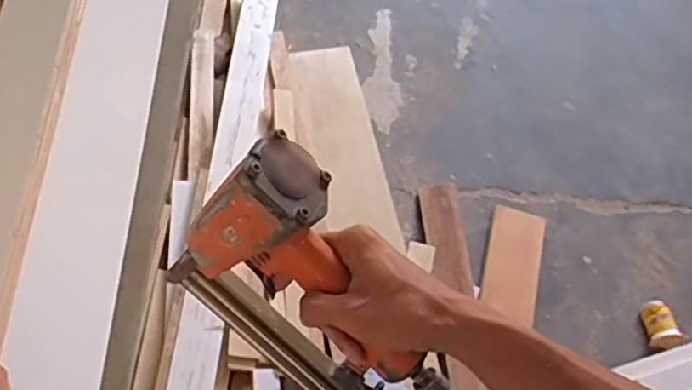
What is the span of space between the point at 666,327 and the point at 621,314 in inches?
3.55

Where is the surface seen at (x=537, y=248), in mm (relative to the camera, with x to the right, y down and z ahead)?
(443, 130, 1667)

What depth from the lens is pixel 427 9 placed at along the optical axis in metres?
1.96

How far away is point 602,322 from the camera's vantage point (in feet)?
5.33

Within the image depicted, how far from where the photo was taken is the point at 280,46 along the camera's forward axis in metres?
1.74

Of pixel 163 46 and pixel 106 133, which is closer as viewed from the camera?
pixel 106 133

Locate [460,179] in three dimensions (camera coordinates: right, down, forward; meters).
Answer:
(0.280, -0.037, 1.765)

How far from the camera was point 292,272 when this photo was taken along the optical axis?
47.2 cm

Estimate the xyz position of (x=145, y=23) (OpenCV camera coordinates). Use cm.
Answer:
(-22.3, -18.9, 71.7)

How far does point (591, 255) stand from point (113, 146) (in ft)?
4.46

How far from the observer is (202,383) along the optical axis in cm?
127.1

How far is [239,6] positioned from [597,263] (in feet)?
3.72

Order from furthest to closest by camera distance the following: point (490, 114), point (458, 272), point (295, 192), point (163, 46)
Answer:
point (490, 114)
point (458, 272)
point (163, 46)
point (295, 192)

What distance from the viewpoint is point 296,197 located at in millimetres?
421

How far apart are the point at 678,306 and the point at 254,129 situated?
1069mm

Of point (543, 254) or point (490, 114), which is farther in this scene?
point (490, 114)

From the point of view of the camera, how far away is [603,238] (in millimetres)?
1746

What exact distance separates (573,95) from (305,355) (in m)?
1.59

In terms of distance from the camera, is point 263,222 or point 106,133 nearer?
point 263,222

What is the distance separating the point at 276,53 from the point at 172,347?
2.698 feet

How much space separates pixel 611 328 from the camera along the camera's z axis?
1.62 metres

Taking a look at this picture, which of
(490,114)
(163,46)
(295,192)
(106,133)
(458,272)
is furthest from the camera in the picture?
(490,114)

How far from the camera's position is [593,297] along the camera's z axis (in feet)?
5.43
